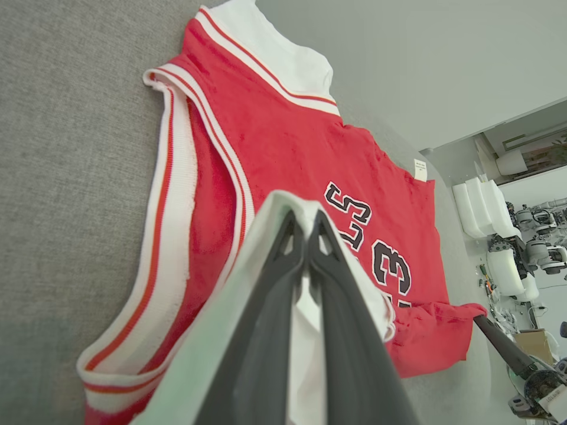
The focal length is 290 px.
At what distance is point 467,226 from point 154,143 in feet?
7.681

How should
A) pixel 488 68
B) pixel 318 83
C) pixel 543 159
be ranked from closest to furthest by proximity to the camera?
pixel 318 83 < pixel 488 68 < pixel 543 159

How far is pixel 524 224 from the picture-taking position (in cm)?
295.4

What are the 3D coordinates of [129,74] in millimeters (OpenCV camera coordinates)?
(-84, -75, 157)

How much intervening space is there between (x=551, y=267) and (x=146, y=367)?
336.7 centimetres

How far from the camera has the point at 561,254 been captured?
93.54 inches

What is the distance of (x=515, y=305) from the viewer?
2.481 m

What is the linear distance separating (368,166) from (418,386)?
0.775 feet

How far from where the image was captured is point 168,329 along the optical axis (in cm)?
13.7

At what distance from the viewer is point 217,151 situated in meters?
0.176

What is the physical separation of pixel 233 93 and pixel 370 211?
17.1 cm

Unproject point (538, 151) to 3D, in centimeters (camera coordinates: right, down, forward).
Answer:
(351.7, -84.0, 369.8)

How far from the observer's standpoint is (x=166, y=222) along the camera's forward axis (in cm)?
14.8

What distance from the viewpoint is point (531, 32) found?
2.057 ft

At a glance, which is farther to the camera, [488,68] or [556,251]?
[556,251]

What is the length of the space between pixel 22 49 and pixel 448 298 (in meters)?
0.478

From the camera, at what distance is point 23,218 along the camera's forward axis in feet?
0.366

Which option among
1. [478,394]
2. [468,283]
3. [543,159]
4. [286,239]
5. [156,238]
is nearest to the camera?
[286,239]

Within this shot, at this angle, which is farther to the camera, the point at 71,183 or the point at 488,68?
the point at 488,68

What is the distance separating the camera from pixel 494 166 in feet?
13.121

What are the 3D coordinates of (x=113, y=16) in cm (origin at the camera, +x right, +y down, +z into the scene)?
(-9.7, -11.2, 16.0)

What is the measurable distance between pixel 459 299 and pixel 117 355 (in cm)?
49.1

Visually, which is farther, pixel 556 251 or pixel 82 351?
pixel 556 251
